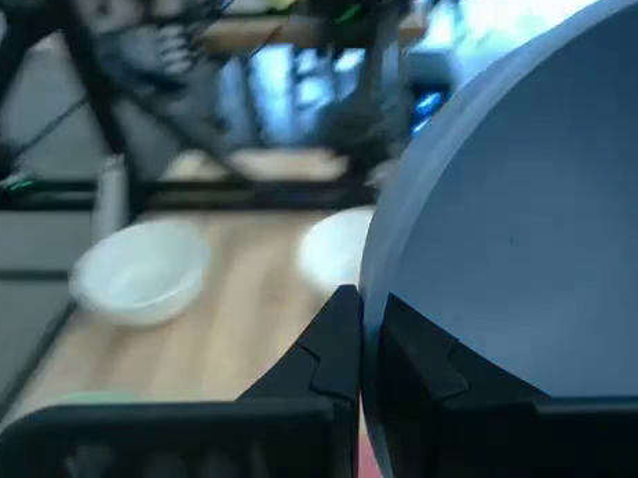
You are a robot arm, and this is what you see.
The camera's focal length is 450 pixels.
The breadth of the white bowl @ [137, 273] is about 16 cm.
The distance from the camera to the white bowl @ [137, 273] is 58 cm.
